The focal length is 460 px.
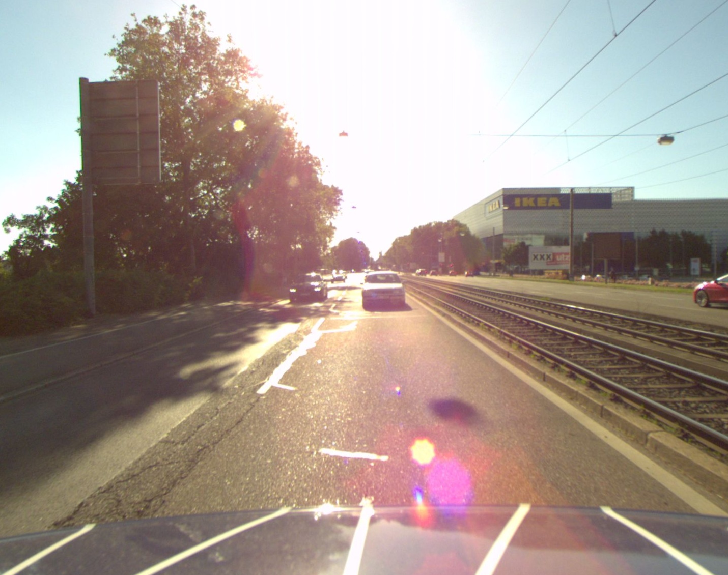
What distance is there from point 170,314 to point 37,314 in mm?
5253

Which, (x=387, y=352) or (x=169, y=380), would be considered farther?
(x=387, y=352)

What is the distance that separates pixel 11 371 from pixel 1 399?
215 centimetres

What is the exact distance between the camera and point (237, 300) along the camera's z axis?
979 inches

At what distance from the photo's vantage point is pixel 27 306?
1202 centimetres

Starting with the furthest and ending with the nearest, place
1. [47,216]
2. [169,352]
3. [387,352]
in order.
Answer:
[47,216] > [169,352] > [387,352]

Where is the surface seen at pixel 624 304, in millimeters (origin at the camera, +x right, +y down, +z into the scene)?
(12053, 769, 21426)

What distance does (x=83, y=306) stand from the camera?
15.2 metres

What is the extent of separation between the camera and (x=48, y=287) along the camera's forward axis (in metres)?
14.0

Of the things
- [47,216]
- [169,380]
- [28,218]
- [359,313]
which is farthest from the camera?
[47,216]

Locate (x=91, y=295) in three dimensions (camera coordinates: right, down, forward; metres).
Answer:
(-8.97, 0.25, 15.27)

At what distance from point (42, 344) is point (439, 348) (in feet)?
30.4

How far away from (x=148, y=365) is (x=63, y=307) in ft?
21.4

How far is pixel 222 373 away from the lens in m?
7.84

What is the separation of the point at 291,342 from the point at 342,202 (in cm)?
5409

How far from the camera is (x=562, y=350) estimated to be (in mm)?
10226

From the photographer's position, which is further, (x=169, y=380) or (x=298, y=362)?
(x=298, y=362)

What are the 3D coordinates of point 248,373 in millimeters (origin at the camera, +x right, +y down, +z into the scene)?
(-1922, 1398, 7673)

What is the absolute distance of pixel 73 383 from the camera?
7306mm

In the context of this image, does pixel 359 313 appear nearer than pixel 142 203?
Yes

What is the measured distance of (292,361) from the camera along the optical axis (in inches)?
339

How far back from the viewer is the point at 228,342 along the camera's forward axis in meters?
11.2

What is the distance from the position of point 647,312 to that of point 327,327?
1280 centimetres
